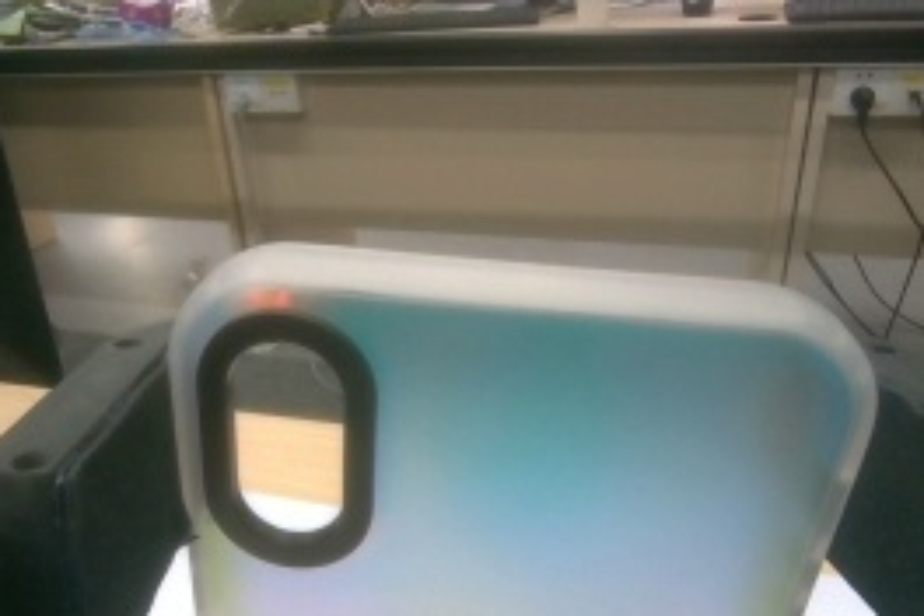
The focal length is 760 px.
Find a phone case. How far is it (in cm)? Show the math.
Location: (614, 421)
Endpoints: (183, 486), (848, 486)
Span in pixels = 848 - 183 = 665 px
True span ≈ 7.0 cm
Depth = focal length * true span / span in pixels = 760 * 7.0 / 665 = 8.0 cm
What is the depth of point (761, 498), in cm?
7.8
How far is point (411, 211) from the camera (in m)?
1.684
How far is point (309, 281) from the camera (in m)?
0.074
